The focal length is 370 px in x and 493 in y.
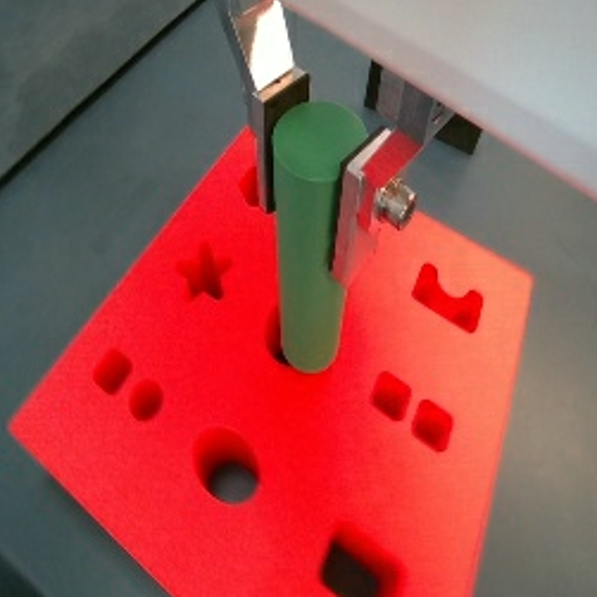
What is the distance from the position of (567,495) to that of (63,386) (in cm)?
30.9

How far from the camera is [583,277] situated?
1.038ft

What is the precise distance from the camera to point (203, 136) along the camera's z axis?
369 mm

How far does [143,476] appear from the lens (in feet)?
0.600

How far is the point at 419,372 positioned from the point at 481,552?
0.091 metres

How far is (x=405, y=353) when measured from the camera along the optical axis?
22.0 centimetres

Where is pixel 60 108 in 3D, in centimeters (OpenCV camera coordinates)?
(-23.4, -14.1, 35.8)

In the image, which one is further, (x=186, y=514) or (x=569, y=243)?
(x=569, y=243)

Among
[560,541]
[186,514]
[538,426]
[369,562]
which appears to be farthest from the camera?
[538,426]

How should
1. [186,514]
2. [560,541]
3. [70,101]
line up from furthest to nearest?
[70,101], [560,541], [186,514]

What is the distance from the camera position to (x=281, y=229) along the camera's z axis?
13.9cm

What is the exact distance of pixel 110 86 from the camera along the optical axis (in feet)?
1.305

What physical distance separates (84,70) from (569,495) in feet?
1.626

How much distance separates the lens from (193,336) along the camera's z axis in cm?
21.8

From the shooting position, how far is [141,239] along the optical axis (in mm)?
310

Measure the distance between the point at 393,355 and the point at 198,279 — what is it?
13.3cm

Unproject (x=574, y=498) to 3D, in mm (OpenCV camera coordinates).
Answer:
(175, 95, 238)

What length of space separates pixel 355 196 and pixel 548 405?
236 mm

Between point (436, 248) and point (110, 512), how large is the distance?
225mm

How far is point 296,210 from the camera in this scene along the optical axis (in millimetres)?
127

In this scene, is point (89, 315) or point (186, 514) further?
point (89, 315)

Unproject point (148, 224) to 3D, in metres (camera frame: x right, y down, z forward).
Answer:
(-0.129, -0.048, 0.318)

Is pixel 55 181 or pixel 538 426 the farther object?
pixel 55 181
